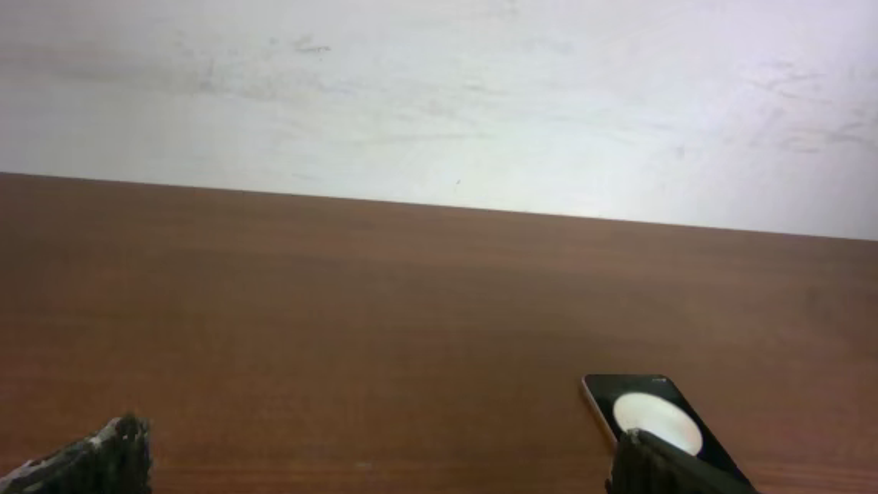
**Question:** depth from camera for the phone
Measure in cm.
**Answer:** 35.3

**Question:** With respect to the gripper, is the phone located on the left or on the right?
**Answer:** right

